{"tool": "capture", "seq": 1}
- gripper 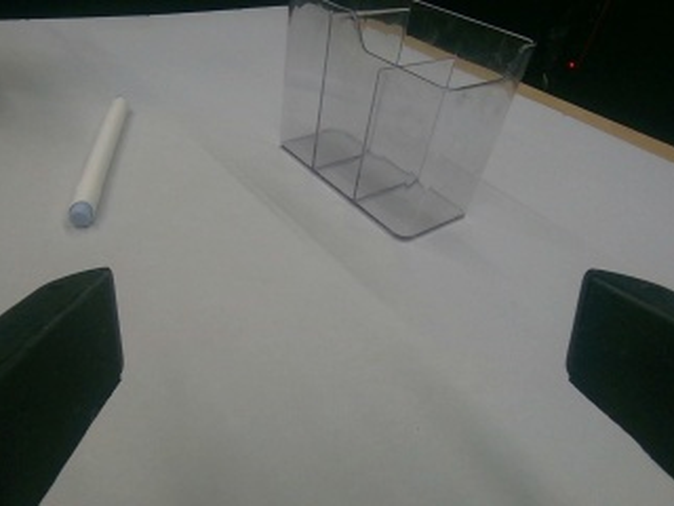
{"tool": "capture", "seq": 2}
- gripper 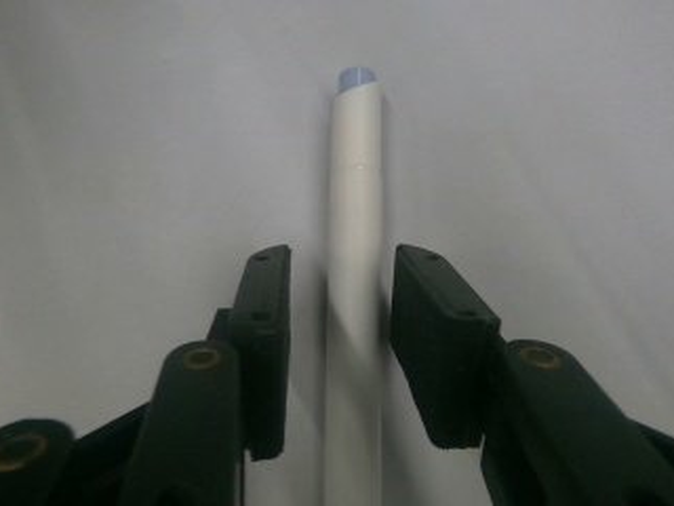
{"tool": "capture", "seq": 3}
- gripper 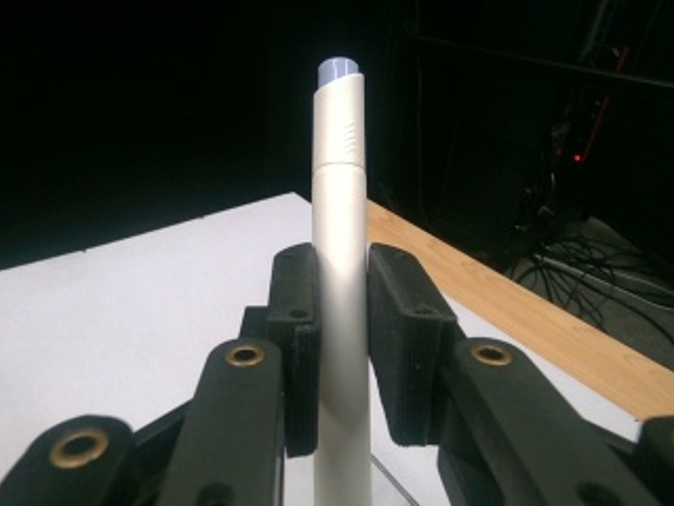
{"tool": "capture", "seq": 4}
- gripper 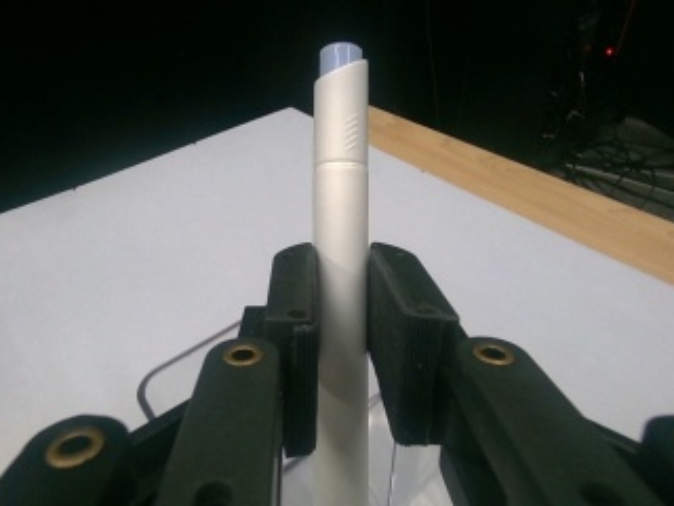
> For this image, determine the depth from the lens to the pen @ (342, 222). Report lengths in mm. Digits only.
89
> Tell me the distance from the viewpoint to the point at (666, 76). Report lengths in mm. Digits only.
1582
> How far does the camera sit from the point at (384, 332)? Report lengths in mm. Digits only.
82
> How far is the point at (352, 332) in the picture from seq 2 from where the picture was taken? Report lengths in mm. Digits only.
108
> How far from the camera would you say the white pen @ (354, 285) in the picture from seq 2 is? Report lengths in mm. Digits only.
111
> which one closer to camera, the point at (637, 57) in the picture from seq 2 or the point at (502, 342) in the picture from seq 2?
point at (502, 342) in the picture from seq 2
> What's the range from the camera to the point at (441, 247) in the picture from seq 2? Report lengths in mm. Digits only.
122
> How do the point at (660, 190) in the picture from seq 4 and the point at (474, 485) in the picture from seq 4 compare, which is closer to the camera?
point at (474, 485) in the picture from seq 4
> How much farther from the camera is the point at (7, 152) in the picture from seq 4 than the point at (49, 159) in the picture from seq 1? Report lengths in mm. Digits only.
221
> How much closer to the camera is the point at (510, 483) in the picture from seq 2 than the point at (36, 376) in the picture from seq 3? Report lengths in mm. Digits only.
228
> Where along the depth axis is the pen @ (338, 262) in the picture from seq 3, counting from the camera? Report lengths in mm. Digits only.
90
